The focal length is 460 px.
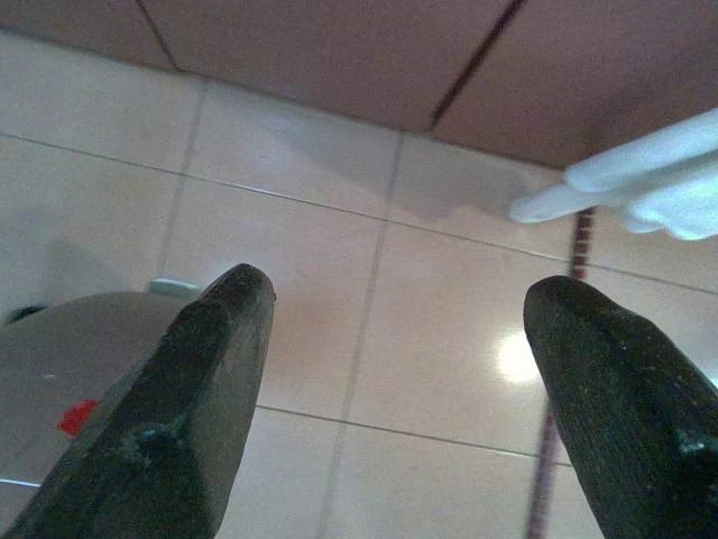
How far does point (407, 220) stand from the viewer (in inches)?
26.77

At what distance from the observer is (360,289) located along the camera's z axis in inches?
26.50

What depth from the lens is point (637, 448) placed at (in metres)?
0.061

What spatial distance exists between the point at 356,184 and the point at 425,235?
13.0 centimetres

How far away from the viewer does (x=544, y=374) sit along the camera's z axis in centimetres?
9.4

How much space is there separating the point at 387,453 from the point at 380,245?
1.018 ft

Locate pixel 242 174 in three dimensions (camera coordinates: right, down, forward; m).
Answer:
(-0.172, -0.136, 0.652)

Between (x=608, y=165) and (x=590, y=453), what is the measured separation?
0.377m

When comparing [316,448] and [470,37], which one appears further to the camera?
[316,448]

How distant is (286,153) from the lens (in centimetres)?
65.8

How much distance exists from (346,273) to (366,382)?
0.541 feet

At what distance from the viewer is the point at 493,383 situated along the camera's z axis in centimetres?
67.7

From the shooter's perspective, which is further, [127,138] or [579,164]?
[127,138]

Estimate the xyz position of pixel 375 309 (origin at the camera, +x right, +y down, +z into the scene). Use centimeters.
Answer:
(2.2, 6.3, 67.6)

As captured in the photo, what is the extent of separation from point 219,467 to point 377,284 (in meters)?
0.611

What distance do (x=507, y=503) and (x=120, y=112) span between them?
0.807m

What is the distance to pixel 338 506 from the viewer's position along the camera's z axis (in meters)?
0.659

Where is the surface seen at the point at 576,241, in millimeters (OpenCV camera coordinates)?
(333, -40, 693)

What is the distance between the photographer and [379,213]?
2.212 feet

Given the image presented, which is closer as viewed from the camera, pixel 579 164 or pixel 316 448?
pixel 579 164

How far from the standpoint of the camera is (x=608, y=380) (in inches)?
2.66
